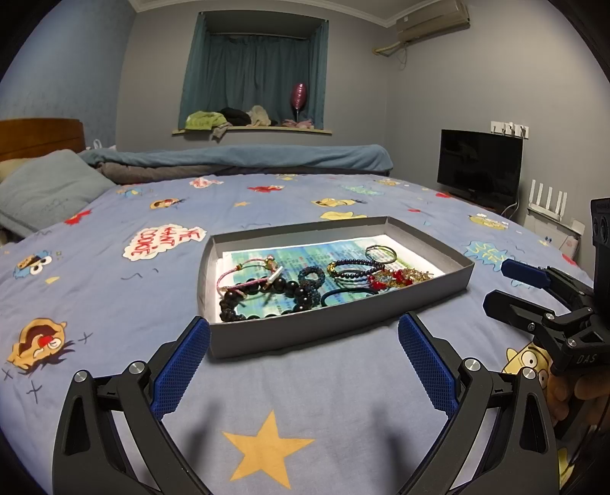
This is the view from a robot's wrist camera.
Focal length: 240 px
Depth check: is the grey tray at (305,335) in front of the printed paper sheet at (304,260) from the camera's point of view?
(A) No
(B) Yes
-> B
Is it the case that point (292,131) lies farther from the camera than the bedsheet at (114,304)?
(A) Yes
(B) No
-> A
Estimate the distance between the camera and point (259,69).
(A) 125.6 cm
(B) 219.8 cm
-> B
need distance the bedsheet at (114,304) to the printed paper sheet at (304,260)
(A) 24.7 cm
(B) 37.9 cm
(C) 58.1 cm
-> A
How much is the distance from the grey tray at (305,335) to point (259,69)?
(A) 203.2 cm
(B) 312.7 cm
-> B
depth from camera for point (266,324)
(A) 15.6 cm
(B) 30.7 cm
(C) 60.6 cm
(D) 119.6 cm
-> A
